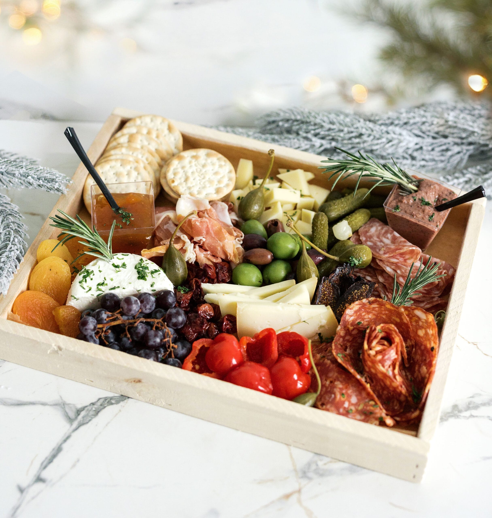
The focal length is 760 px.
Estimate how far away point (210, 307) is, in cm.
57.9
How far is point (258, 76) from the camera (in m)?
0.87
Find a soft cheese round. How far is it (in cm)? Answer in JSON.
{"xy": [116, 279], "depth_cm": 57.3}
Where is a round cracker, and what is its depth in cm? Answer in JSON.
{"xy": [200, 174], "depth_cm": 66.5}
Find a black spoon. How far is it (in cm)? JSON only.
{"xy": [90, 167], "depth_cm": 60.4}
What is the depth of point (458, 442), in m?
0.54
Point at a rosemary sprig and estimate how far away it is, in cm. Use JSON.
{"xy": [369, 171], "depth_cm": 62.7}
